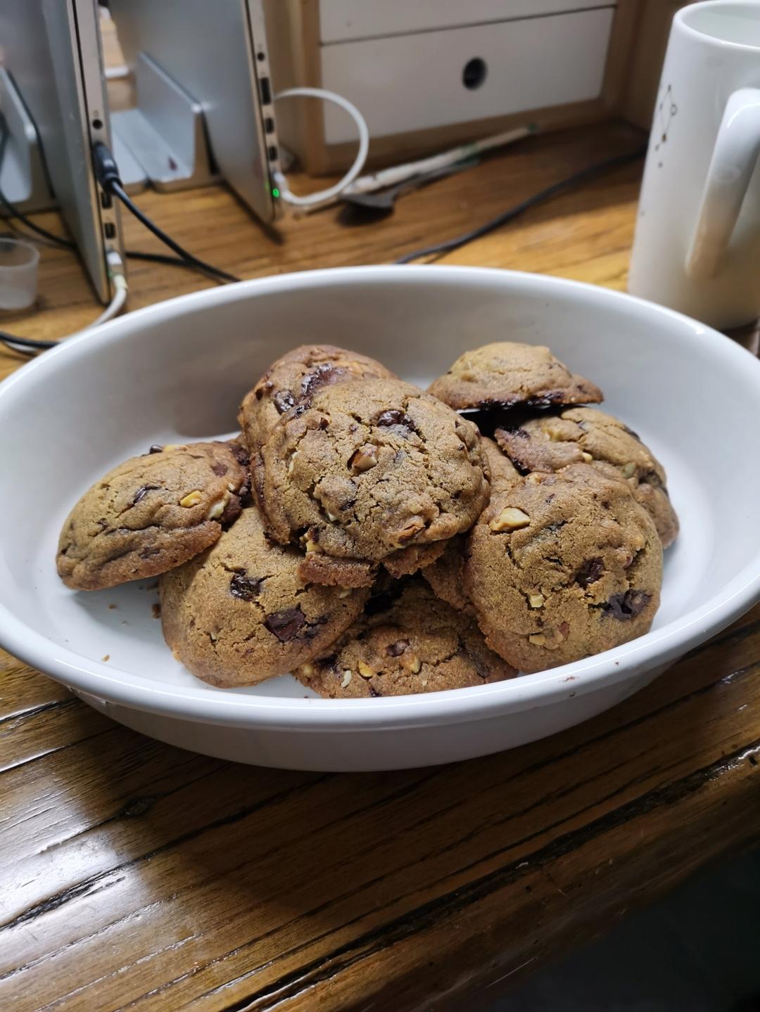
[request] Longest side of the stack of cookies — how long? Round it. Reply in plain English.
[reply] 22 cm.
[request] Distance of the stack of cookies from the lens? Round it. Reply in plain English.
[reply] Close to 39 cm.
